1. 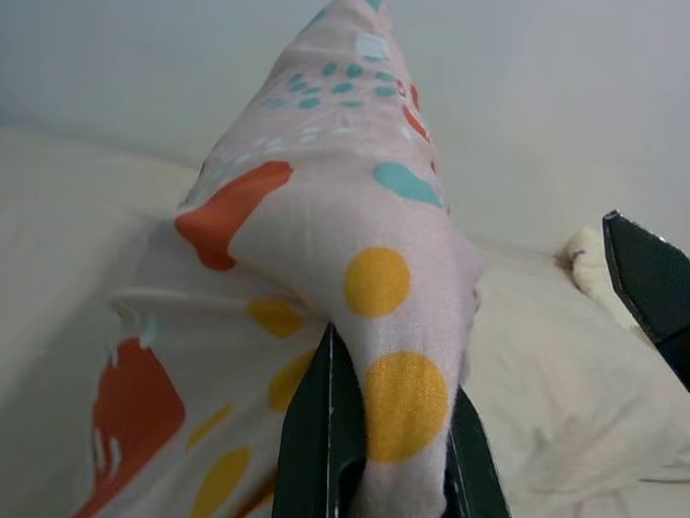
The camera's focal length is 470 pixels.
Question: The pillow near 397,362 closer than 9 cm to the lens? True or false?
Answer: true

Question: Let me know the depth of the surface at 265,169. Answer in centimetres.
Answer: 15.8 cm

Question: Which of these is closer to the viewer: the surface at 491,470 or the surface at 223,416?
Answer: the surface at 491,470

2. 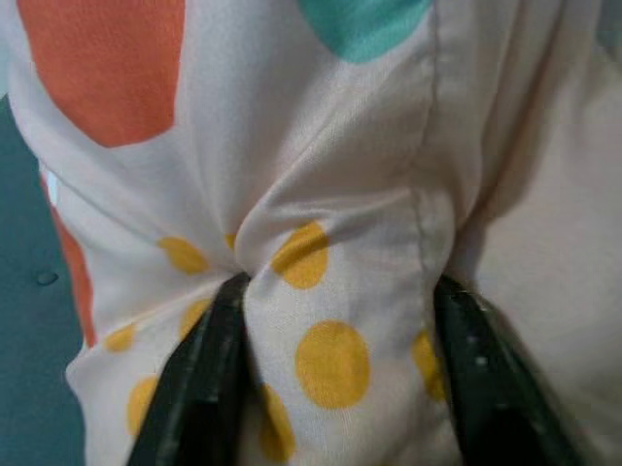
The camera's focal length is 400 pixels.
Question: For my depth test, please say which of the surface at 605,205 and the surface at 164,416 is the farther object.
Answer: the surface at 605,205

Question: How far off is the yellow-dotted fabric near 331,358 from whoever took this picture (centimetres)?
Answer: 7.7 cm

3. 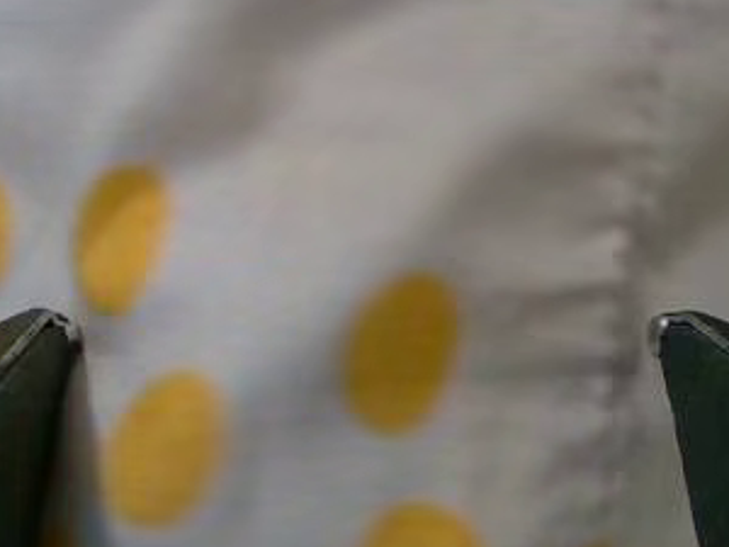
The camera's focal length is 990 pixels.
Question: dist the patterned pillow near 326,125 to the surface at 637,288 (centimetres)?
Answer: 3.8 cm

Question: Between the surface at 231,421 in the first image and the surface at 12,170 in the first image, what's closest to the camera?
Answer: the surface at 231,421 in the first image

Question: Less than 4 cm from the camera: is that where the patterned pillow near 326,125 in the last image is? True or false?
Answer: false

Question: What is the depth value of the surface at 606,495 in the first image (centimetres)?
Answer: 56.2 cm

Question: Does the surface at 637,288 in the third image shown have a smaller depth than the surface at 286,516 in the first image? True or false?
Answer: false

